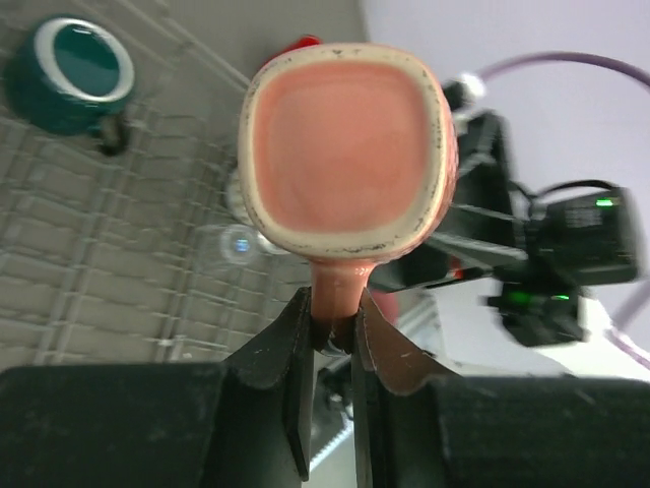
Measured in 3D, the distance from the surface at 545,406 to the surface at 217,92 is 59.2 centimetres.
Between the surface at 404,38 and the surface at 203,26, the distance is 48.9 centimetres.
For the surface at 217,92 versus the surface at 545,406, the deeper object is the surface at 217,92.
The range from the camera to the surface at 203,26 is 54.1 centimetres.
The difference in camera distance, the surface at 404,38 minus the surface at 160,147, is 37.9 centimetres.
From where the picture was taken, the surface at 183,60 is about 51.4 centimetres away.
